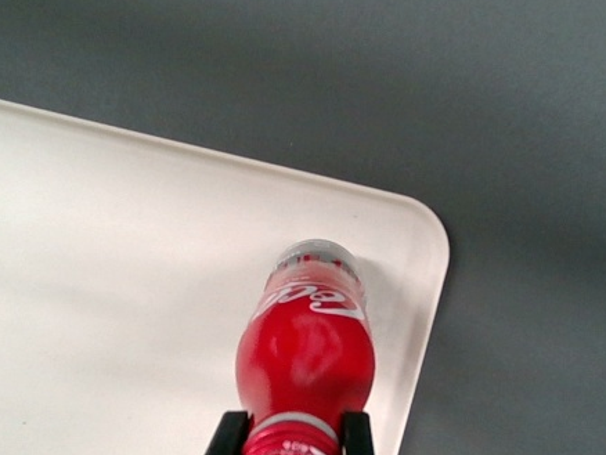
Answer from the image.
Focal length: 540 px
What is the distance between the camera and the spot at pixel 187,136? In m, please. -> 0.351
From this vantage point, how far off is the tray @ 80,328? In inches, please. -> 14.0
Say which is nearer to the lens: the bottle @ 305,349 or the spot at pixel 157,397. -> bottle @ 305,349
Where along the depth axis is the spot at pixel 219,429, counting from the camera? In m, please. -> 0.137
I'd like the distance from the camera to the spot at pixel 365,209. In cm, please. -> 33.6
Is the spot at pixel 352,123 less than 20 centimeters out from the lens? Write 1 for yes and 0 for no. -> 0
